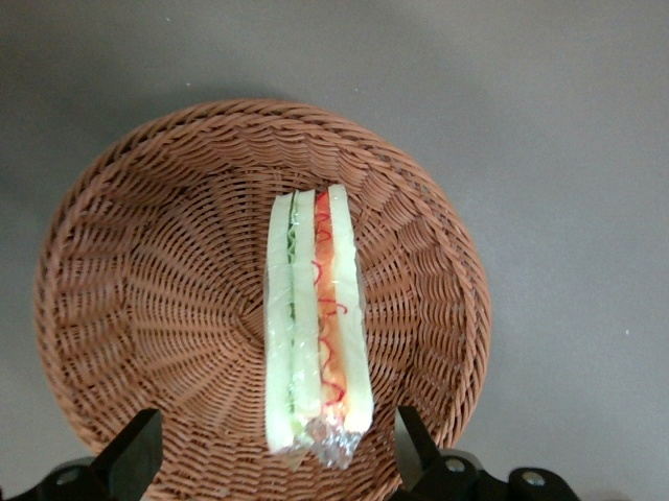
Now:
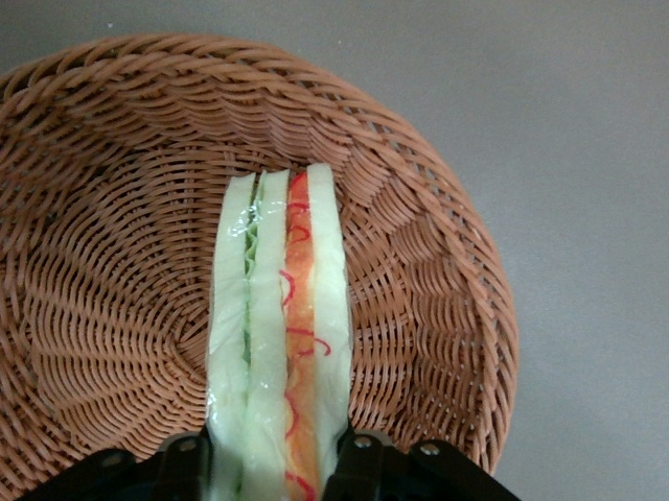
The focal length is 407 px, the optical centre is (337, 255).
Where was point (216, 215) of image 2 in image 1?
[268, 221]
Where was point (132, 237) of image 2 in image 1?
[207, 238]
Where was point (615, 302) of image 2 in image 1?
[573, 279]
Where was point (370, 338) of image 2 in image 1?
[384, 309]
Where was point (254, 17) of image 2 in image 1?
[293, 73]
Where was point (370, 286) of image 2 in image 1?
[383, 270]
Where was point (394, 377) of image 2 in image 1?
[403, 339]
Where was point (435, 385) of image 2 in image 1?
[434, 343]
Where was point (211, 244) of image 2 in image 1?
[265, 242]
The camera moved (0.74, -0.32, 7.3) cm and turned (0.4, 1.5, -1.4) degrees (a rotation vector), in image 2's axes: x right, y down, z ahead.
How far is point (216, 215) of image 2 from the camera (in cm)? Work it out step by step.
Match in image 1: (268, 221)
Lens distortion: small
With the camera's turn undone = (268, 221) rotated by (-0.4, -1.5, 1.4) degrees = (258, 222)
Parallax in x = 258 - 216 = 42 px
Pixels from centre = 258 - 337 = -79 px
Depth = (focal length · move right - pixels from centre · move ahead) / parallax = (407 · 0.74 - (-79) · 7.3) / 42 = (301.18 - (-576.7)) / 42 = 877.88 / 42 = 20.9 cm
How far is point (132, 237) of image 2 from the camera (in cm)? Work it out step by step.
Match in image 1: (207, 238)
Lens distortion: small
With the camera's turn undone = (207, 238) rotated by (-0.4, -1.5, 1.4) degrees = (196, 237)
Parallax in x = 196 - 132 = 64 px
Pixels from centre = 196 - 337 = -141 px
Depth = (focal length · move right - pixels from centre · move ahead) / parallax = (407 · 0.74 - (-141) · 7.3) / 64 = (301.18 - (-1029.3)) / 64 = 1330.48 / 64 = 20.8 cm
